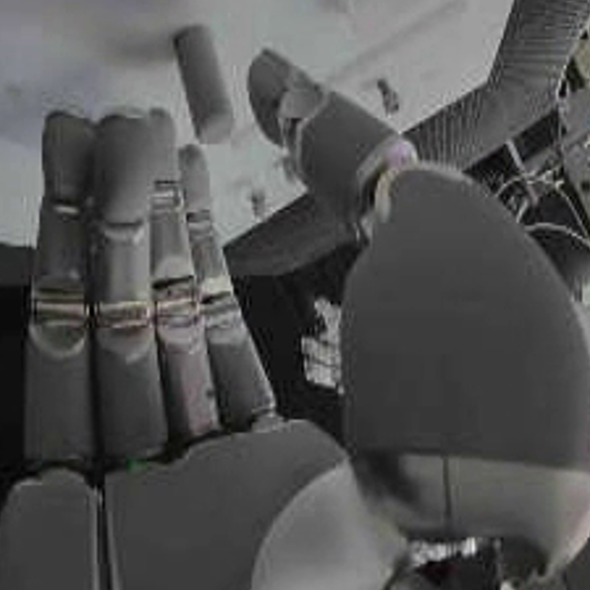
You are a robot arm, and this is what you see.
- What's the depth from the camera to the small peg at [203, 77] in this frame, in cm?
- 11.4 centimetres
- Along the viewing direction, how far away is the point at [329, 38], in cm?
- 17.4 centimetres
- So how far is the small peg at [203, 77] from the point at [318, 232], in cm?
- 54.2 centimetres
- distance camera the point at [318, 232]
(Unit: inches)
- 25.6 inches
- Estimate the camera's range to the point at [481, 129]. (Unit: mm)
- 500 millimetres
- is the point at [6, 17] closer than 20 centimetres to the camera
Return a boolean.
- True
